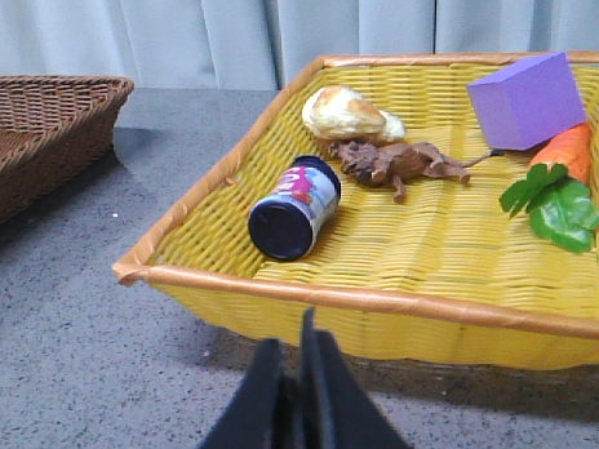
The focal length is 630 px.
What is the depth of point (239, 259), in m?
0.42
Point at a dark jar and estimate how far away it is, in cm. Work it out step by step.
Position in the image: (294, 208)
Opposite edges: (272, 188), (320, 231)
Size in pixels = √((320 - 272)² + (231 - 188)²) = 64 px
Actual size ≈ 4.4 cm
Depth = focal length × actual size / size in pixels = 630 × 4.4 / 64 = 43.3 cm
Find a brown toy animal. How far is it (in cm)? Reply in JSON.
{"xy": [400, 161], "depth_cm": 51.4}
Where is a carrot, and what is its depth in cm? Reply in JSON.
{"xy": [553, 161], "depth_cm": 44.7}
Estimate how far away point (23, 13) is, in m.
0.89
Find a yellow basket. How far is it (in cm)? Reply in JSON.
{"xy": [418, 303], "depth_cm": 28.8}
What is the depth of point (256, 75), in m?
0.82
